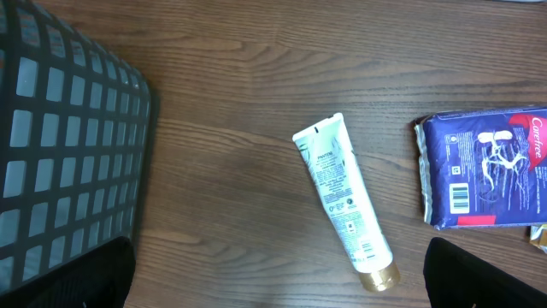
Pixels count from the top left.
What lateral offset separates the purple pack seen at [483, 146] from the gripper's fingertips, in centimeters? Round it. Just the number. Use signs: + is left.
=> -22
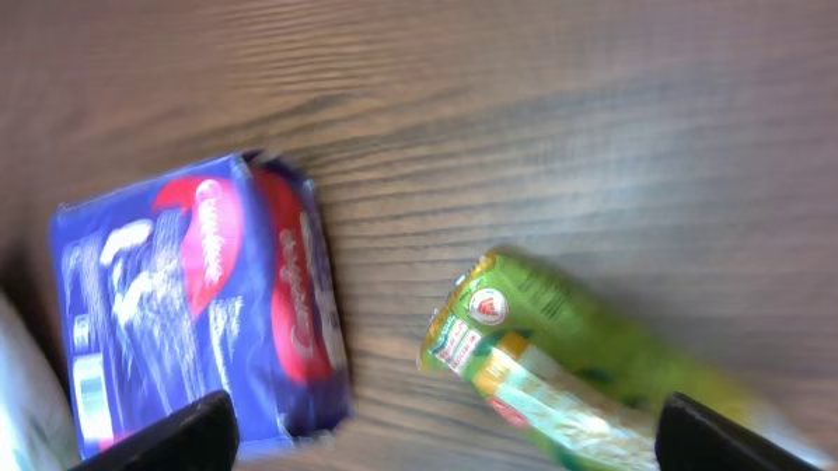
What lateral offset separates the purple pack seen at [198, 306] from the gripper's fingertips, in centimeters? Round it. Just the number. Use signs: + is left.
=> 10
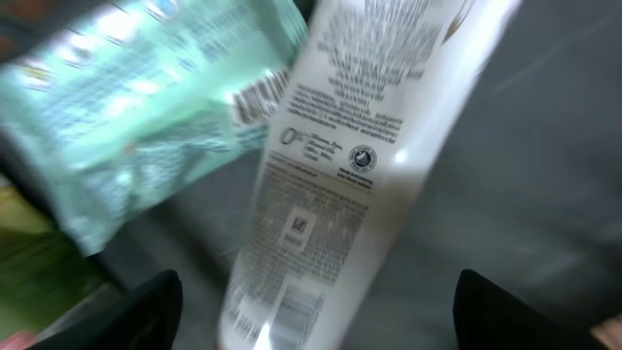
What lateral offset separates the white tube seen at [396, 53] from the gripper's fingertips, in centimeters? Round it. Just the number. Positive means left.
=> -3
